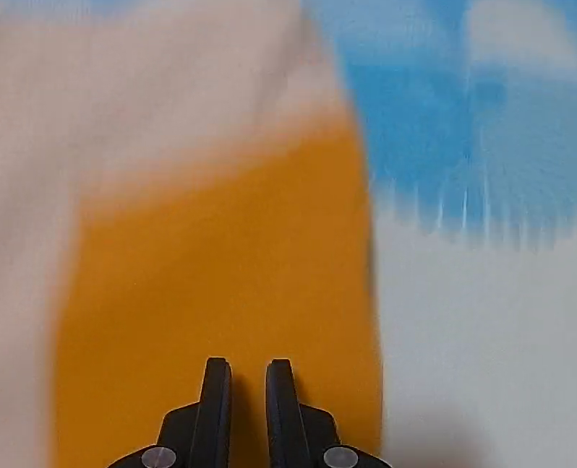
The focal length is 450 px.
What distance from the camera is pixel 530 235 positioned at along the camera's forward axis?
0.24m

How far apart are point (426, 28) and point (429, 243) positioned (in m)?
0.21

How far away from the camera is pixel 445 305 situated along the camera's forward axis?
0.22 meters

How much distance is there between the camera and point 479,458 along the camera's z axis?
184 mm

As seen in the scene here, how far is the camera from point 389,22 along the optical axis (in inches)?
13.15

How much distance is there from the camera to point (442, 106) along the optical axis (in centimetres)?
29.0

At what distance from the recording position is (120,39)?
303 mm

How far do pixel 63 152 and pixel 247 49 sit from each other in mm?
142

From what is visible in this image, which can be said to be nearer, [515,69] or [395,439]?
[395,439]

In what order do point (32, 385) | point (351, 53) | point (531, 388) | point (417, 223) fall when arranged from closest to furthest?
point (32, 385)
point (531, 388)
point (417, 223)
point (351, 53)

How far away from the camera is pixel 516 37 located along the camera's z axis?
34.6cm

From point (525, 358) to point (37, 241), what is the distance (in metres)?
0.27

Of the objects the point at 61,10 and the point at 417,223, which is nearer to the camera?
the point at 417,223

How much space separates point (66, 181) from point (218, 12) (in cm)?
18.6

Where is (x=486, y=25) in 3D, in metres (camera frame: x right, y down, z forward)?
(0.184, -0.191, 0.349)

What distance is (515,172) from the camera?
0.27 meters

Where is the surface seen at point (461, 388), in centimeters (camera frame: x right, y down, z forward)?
(8.7, 7.5, 20.0)

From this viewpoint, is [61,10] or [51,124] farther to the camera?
[61,10]

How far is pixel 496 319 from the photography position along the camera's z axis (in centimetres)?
21.9

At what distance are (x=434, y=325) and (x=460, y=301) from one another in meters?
0.02

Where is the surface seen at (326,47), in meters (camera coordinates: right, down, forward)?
(0.030, -0.138, 0.311)

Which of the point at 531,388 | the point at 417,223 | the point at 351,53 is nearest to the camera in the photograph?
the point at 531,388

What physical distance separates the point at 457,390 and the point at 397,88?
20.1cm
